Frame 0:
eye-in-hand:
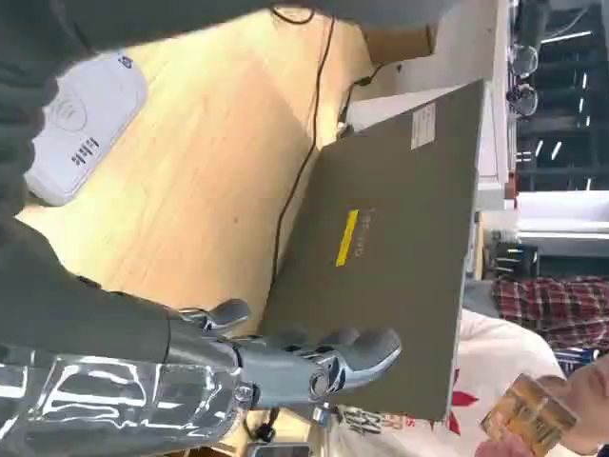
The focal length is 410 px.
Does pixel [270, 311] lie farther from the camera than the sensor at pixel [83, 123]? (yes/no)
Yes

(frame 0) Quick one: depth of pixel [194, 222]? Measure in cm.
About 41.8 cm

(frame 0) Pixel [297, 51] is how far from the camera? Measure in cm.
About 59.4 cm

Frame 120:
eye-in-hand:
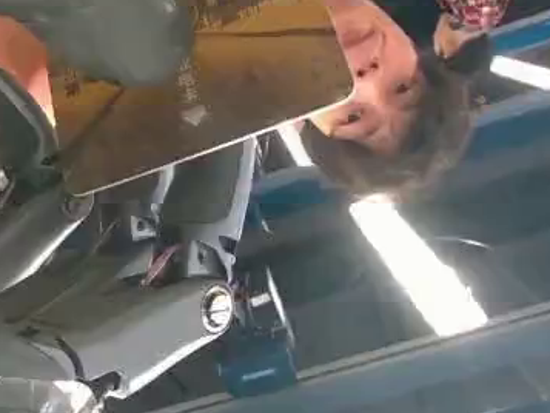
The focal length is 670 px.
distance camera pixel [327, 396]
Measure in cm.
About 244.7 cm

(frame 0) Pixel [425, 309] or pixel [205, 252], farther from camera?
Pixel [205, 252]

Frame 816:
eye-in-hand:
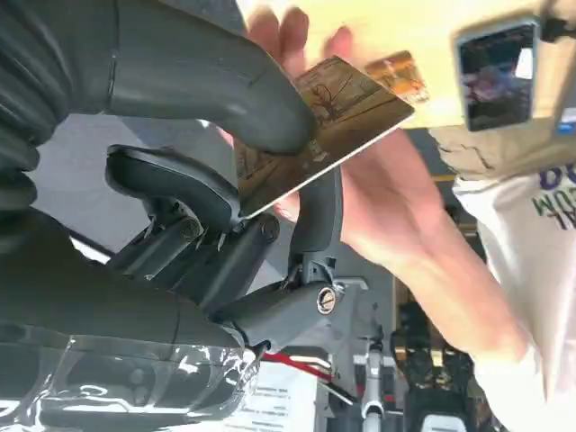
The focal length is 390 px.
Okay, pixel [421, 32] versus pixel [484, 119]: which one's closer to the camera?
Pixel [421, 32]

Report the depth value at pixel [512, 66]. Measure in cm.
About 42.1 cm

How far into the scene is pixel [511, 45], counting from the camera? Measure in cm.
About 39.9 cm

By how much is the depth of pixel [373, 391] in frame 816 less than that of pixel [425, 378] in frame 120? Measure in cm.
47.1 cm

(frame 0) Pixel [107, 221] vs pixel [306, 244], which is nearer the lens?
Pixel [107, 221]

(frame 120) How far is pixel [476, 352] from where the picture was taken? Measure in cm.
About 239.3 cm

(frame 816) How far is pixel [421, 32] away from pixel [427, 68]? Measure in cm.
About 5.2 cm

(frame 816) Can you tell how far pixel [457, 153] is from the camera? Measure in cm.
About 75.0 cm

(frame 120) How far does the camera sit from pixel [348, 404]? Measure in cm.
About 246.4 cm

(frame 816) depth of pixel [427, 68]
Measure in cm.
About 45.3 cm

